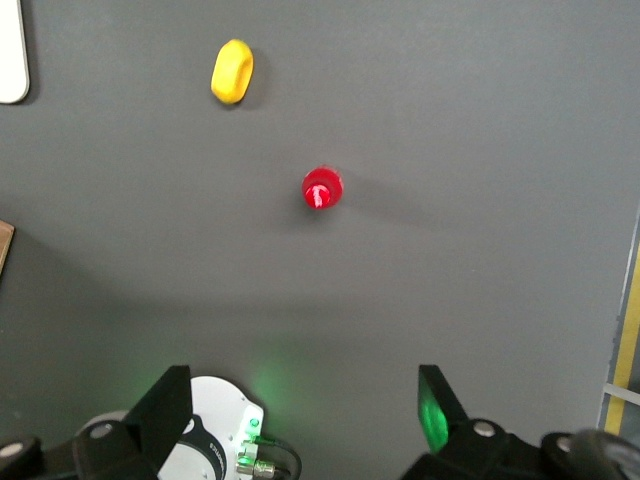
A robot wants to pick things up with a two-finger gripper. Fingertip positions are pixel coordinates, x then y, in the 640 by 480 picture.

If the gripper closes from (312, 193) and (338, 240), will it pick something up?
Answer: No

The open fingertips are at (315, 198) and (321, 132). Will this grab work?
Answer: No

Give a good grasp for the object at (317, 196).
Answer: [[299, 165], [341, 213]]

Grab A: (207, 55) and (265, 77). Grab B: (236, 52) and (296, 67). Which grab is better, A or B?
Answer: A

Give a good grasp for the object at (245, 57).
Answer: [[227, 106], [247, 42]]

